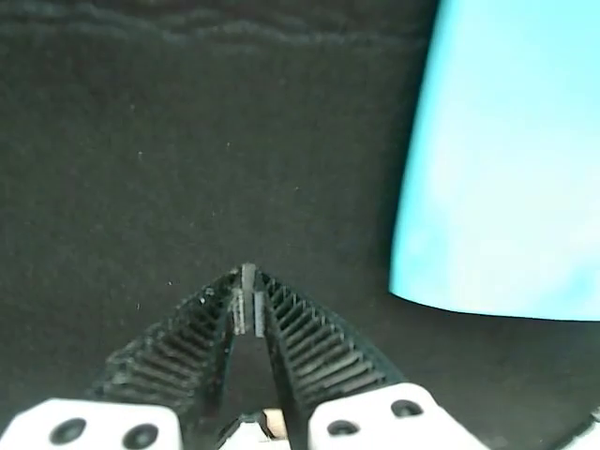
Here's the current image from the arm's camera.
Depth comparison between point (30, 357) and the shirt located at (506, 159): which is farther? Tell me briefly.
Of point (30, 357) and the shirt located at (506, 159), the one sitting further away is point (30, 357).

Depth comparison between point (496, 329) and point (82, 435): which is farther? Tell me briefly.
Of point (496, 329) and point (82, 435), the one sitting further away is point (496, 329).

Depth comparison between point (197, 391) and point (221, 247): which is farther? Tell me briefly.
Of point (197, 391) and point (221, 247), the one sitting further away is point (221, 247).

Has point (471, 231) got more than 32 centimeters of space between it and the camera?
no

